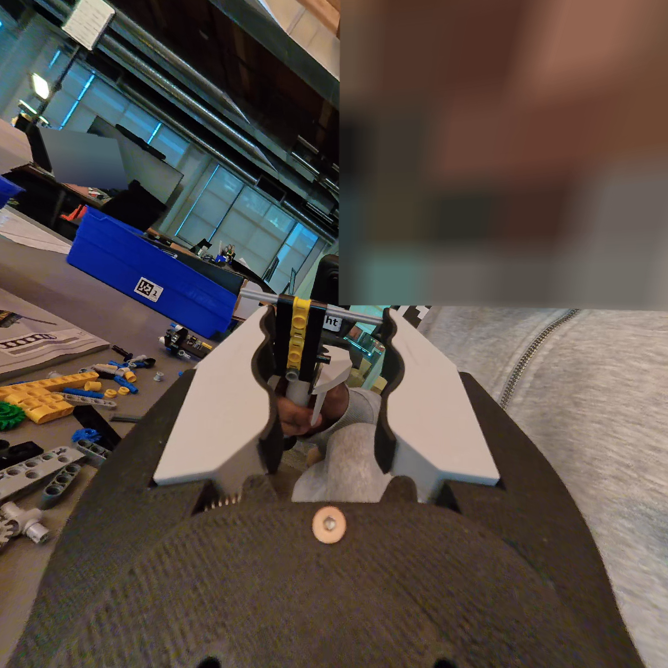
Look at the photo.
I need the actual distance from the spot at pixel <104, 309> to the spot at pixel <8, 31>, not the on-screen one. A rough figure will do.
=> Approx. 789 centimetres
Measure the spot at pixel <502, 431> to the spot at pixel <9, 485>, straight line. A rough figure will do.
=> Approx. 20 centimetres
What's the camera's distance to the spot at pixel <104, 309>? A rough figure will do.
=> Approx. 39 centimetres
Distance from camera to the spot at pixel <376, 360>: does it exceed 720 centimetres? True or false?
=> False
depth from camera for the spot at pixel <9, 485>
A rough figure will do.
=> Approx. 13 centimetres
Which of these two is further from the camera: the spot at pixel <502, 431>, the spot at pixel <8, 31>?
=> The spot at pixel <8, 31>
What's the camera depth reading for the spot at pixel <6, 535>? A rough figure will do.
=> Approx. 11 centimetres
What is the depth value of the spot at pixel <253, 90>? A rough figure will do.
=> Approx. 396 centimetres
